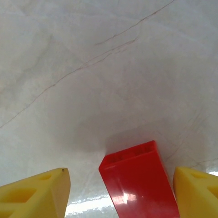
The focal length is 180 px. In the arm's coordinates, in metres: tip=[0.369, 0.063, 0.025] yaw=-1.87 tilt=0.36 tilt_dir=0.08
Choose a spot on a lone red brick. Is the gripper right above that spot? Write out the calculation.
Lone red brick: at (136, 181)
Going straight down, the gripper lands at: (121, 177)
Gap right in the picture ≈ 0.007 m
Gap up in the picture ≈ 0.000 m
Picture right, in the arm's axes = (cos(yaw), sin(yaw)) = (cos(-1.87), sin(-1.87)) = (-0.295, -0.956)
Picture up, in the arm's axes = (-sin(yaw), cos(yaw)) = (0.956, -0.295)
Move = gap right × picture right + gap up × picture up = 0.007 × (-0.295, -0.956) + 0.000 × (0.956, -0.295) = (-0.002, -0.007) m
Target = tip + move = (0.369, 0.063) + (-0.002, -0.007) = (0.367, 0.056) m
Length of the move = √((-0.002)² + (-0.007)²) = 0.007 m
Lined up (within 0.02 m)? 0.007 < 0.02, so yes
